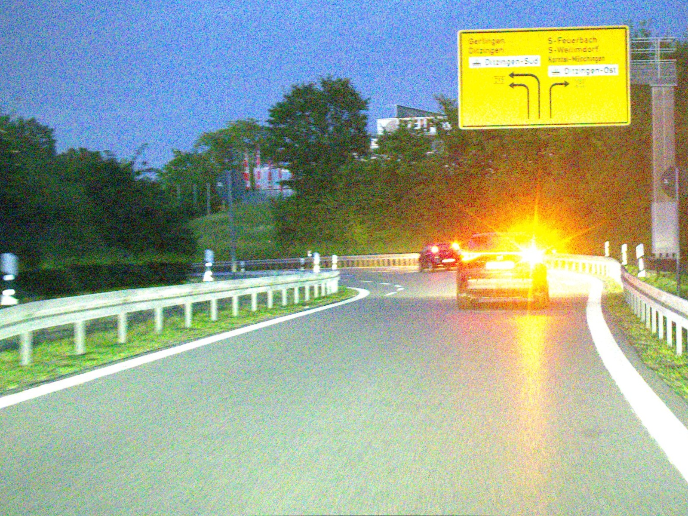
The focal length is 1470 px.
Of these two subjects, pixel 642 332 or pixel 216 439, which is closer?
pixel 216 439

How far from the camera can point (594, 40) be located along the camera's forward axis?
51826mm

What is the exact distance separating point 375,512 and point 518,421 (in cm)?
403

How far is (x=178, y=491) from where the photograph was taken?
8.46m

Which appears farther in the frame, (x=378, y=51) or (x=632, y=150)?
(x=632, y=150)

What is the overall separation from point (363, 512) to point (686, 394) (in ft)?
21.7

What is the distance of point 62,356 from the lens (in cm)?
1746

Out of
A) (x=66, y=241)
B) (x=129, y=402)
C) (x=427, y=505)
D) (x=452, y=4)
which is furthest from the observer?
(x=452, y=4)

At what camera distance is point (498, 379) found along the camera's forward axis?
1487cm

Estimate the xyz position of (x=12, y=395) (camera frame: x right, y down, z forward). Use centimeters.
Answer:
(-305, 125, 1361)

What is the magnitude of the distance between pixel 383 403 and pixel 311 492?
15.1 ft

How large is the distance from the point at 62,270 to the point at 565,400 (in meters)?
18.7

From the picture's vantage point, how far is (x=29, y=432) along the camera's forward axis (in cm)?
1102

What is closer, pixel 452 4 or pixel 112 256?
pixel 112 256

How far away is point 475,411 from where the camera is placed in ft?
40.4

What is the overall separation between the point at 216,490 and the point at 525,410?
443 cm

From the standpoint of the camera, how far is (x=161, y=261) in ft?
126

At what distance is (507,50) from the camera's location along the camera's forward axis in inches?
2055

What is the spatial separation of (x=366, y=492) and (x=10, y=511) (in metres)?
1.99

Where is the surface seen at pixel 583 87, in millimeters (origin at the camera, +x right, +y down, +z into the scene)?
(8453, -5964, 51883)

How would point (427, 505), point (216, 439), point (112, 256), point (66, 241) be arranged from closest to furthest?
point (427, 505) < point (216, 439) < point (66, 241) < point (112, 256)

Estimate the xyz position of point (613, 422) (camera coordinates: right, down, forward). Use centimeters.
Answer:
(212, 129, 1155)

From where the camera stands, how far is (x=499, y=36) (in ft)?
171
